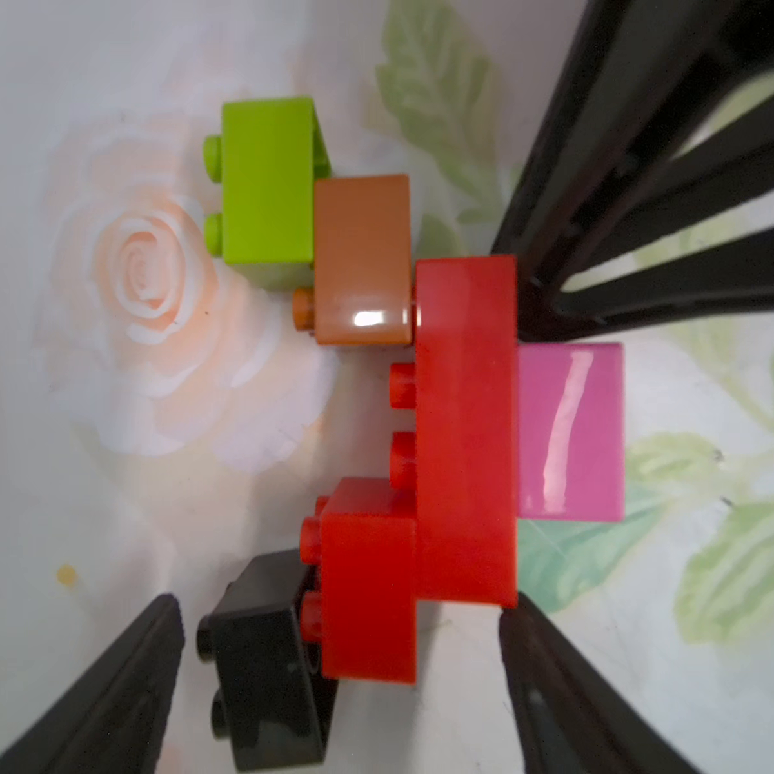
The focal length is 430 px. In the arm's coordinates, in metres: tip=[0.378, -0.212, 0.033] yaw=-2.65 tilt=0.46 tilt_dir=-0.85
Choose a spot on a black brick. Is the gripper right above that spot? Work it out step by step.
Black brick: at (267, 684)
Where the gripper would land: (345, 620)
Offset right in the image: about -0.017 m
Offset up in the image: about -0.015 m
Image right, in the arm's axes = (cos(yaw), sin(yaw)) = (cos(-2.65), sin(-2.65)) = (-0.882, -0.472)
Image up, in the arm's axes = (-sin(yaw), cos(yaw)) = (0.472, -0.882)
Move = offset right * image right + offset up * image up = -0.017 * (-0.882, -0.472) + (-0.015) * (0.472, -0.882) = (0.008, 0.021) m
New position = tip + move = (0.378, -0.212) + (0.008, 0.021) = (0.386, -0.191) m
Length of the move = sqrt(0.008^2 + 0.021^2) = 0.022 m
Lined up (within 0.02 m)? 0.022 >= 0.02, so no
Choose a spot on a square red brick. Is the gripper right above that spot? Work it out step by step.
Square red brick: at (367, 584)
Where the gripper would land: (345, 620)
Offset right in the image: about 0.005 m
Offset up in the image: about 0.009 m
Image right, in the arm's axes = (cos(yaw), sin(yaw)) = (cos(-2.65), sin(-2.65)) = (-0.882, -0.472)
Image up, in the arm's axes = (-sin(yaw), cos(yaw)) = (0.472, -0.882)
Move = offset right * image right + offset up * image up = 0.005 * (-0.882, -0.472) + 0.009 * (0.472, -0.882) = (0.000, -0.010) m
New position = tip + move = (0.378, -0.212) + (0.000, -0.010) = (0.378, -0.222) m
Length of the move = sqrt(0.000^2 + (-0.010)^2) = 0.010 m
Lined up (within 0.02 m)? 0.010 < 0.02, so yes
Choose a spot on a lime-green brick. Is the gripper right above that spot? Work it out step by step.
Lime-green brick: at (267, 195)
Where the gripper would land: (345, 620)
Offset right in the image: about -0.018 m
Offset up in the image: about 0.088 m
Image right, in the arm's axes = (cos(yaw), sin(yaw)) = (cos(-2.65), sin(-2.65)) = (-0.882, -0.472)
Image up, in the arm's axes = (-sin(yaw), cos(yaw)) = (0.472, -0.882)
Move = offset right * image right + offset up * image up = -0.018 * (-0.882, -0.472) + 0.088 * (0.472, -0.882) = (0.057, -0.069) m
New position = tip + move = (0.378, -0.212) + (0.057, -0.069) = (0.435, -0.281) m
Length of the move = sqrt(0.057^2 + (-0.069)^2) = 0.089 m
Lined up (within 0.02 m)? 0.089 >= 0.02, so no
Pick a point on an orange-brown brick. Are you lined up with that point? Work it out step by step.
Orange-brown brick: at (362, 262)
Where the gripper would land: (345, 620)
Offset right in the image: about 0.004 m
Offset up in the image: about 0.073 m
Image right, in the arm's axes = (cos(yaw), sin(yaw)) = (cos(-2.65), sin(-2.65)) = (-0.882, -0.472)
Image up, in the arm's axes = (-sin(yaw), cos(yaw)) = (0.472, -0.882)
Move = offset right * image right + offset up * image up = 0.004 * (-0.882, -0.472) + 0.073 * (0.472, -0.882) = (0.031, -0.066) m
New position = tip + move = (0.378, -0.212) + (0.031, -0.066) = (0.409, -0.278) m
Length of the move = sqrt(0.031^2 + (-0.066)^2) = 0.073 m
Lined up (within 0.02 m)? 0.073 >= 0.02, so no
